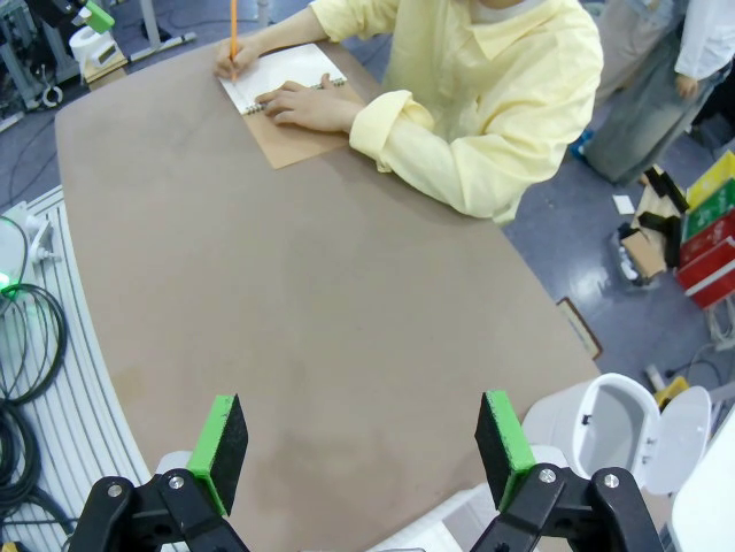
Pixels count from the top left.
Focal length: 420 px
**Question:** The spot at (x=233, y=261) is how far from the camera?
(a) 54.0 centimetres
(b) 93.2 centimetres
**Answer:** (a) 54.0 centimetres

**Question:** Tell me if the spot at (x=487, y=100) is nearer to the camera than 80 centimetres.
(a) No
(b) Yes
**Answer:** (b) Yes

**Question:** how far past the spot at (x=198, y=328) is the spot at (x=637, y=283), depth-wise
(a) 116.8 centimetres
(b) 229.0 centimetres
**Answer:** (a) 116.8 centimetres

